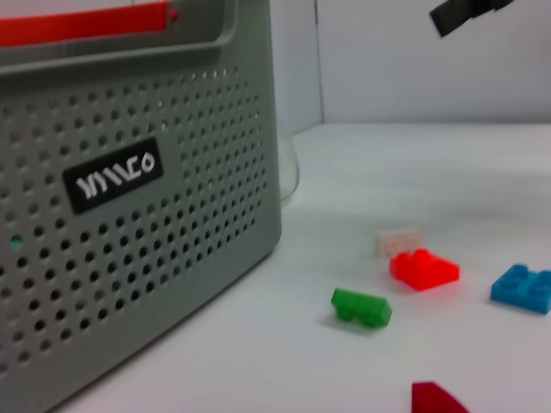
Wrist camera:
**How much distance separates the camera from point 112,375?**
28.1 centimetres

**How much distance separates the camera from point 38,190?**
22.8 centimetres

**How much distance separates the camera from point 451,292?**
32.6 centimetres

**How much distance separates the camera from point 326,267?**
37.8 centimetres

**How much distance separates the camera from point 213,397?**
25.7 centimetres

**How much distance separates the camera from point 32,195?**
22.7 centimetres

